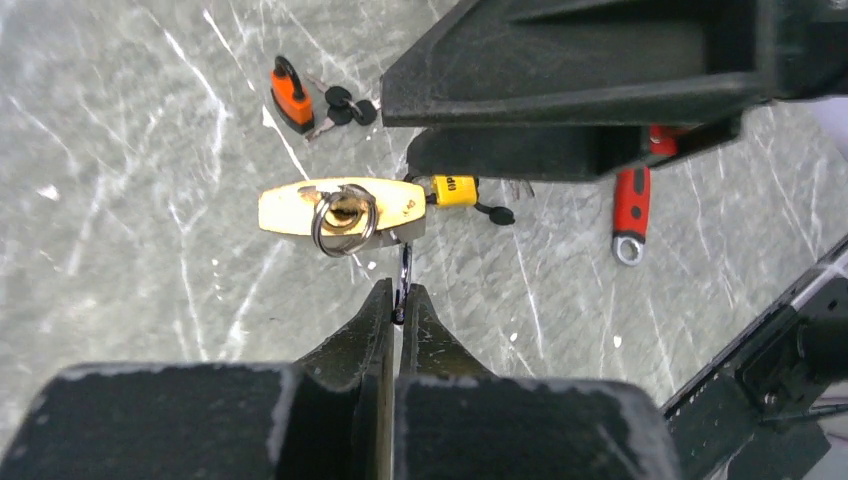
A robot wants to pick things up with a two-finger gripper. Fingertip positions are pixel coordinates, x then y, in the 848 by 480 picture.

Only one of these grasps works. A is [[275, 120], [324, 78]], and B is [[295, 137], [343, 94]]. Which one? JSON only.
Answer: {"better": "A", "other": "misses"}

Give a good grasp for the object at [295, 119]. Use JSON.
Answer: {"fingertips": [[250, 87], [328, 87]]}

